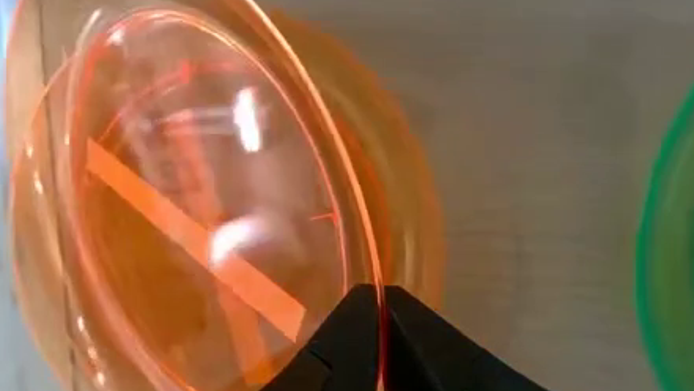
How far away does the point @ x=169, y=232 sit from the point where this was shot? Tell me briefly.
Roughly 17.1 centimetres.
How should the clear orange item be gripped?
Pinch it gently by its thin rim, with one finger on each side of the wall.
Could you work out the distance between the point @ x=169, y=232 and the point at x=587, y=372? Tell me briefly.
My estimate is 13.6 centimetres.
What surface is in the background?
It is a plain greyish-beige surface with faint streaks, perhaps a tabletop.
How far does the camera sit from the point at x=468, y=67? Tell me briefly.
I'd say 14.7 centimetres.
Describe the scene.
A see-through orange round item with a strip of orange tape fills the left side, with dark gripper fingers at its rim. Part of a green, round-edged item shows at the right edge. Both are seen against a greyish-beige surface, and the picture is somewhat blurry.
What's the distance from my viewpoint to the point at x=354, y=294? Tell me briefly.
9.8 centimetres.
